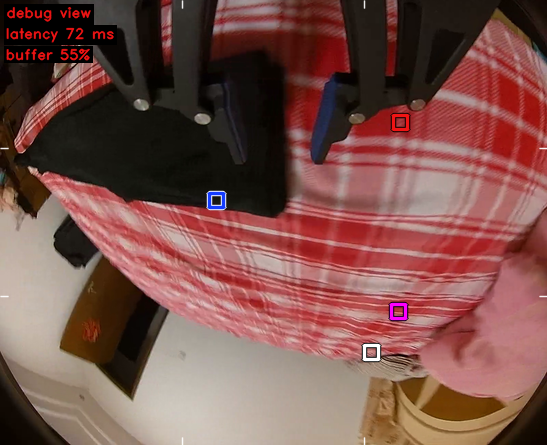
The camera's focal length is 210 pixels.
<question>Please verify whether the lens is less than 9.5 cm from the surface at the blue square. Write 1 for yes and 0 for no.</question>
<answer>0</answer>
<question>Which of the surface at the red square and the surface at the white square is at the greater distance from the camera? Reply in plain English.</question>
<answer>The surface at the white square is deeper.</answer>
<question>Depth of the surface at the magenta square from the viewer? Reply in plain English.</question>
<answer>That's 31.0 cm.</answer>
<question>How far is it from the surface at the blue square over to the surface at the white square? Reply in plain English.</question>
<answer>It comes to 84.6 cm.</answer>
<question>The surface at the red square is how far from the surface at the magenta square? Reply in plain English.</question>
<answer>Somewhere around 34.0 cm.</answer>
